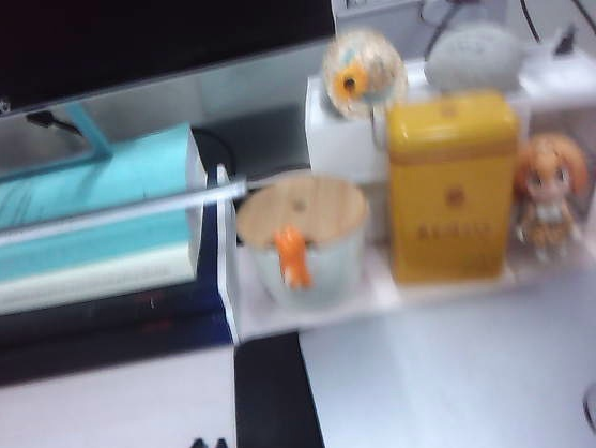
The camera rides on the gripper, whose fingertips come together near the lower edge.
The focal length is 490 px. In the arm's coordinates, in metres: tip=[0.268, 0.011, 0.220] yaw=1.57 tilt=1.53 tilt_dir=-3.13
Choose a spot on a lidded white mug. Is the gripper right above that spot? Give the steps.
Lidded white mug: at (302, 253)
Going straight down, the gripper lands: below the picture
Offset right in the picture ≈ 0.014 m
Offset up in the picture ≈ 0.220 m
Picture right, in the arm's axes = (cos(yaw), sin(yaw)) = (cos(1.57), sin(1.57)) = (0.001, 1.000)
Picture up, in the arm's axes = (-sin(yaw), cos(yaw)) = (-1.000, 0.001)
Move = offset right × picture right + offset up × picture up = 0.014 × (0.001, 1.000) + 0.220 × (-1.000, 0.001) = (-0.220, 0.014) m
New position = tip + move = (0.268, 0.011) + (-0.220, 0.014) = (0.048, 0.025) m
Length of the move = √((-0.220)² + 0.014²) = 0.220 m
Lined up (within 0.02 m)? 0.220 ≥ 0.02, so no
